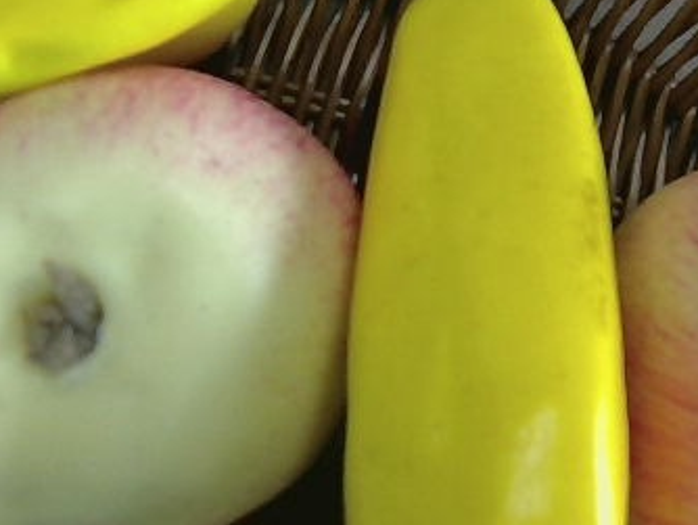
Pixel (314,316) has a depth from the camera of 14.3cm.
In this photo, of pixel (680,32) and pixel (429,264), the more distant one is pixel (680,32).
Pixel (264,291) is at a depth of 14.0cm.
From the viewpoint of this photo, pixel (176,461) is 14.0cm away.
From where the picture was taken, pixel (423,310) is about 13.3cm away.
